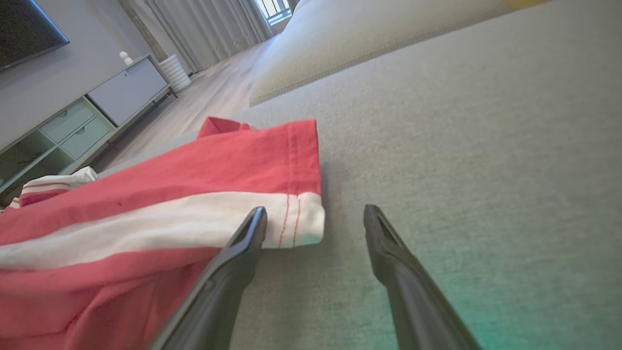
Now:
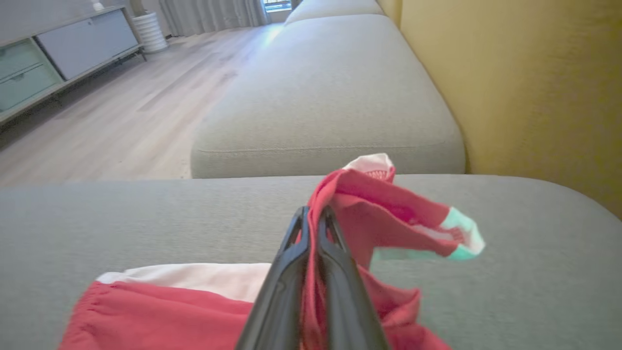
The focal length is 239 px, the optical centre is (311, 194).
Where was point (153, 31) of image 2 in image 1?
[177, 71]
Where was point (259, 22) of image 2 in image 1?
[266, 36]
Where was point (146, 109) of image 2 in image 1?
[189, 130]
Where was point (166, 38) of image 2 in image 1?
[189, 75]
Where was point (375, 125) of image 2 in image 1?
[418, 16]
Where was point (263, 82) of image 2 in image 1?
[296, 37]
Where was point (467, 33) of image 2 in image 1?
out of view
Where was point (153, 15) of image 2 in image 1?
[174, 57]
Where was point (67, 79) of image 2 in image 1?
[118, 126]
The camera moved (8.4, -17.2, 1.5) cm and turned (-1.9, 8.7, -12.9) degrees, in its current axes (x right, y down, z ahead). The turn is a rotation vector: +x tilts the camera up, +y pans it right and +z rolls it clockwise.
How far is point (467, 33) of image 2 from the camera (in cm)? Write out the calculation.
Same point in image 1: out of view, so can't triangulate
Depth ≈ 46.5 cm
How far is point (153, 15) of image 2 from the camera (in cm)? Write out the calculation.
Same point in image 1: (174, 57)
Lens distortion: too large to triangulate
Depth ≈ 249.0 cm
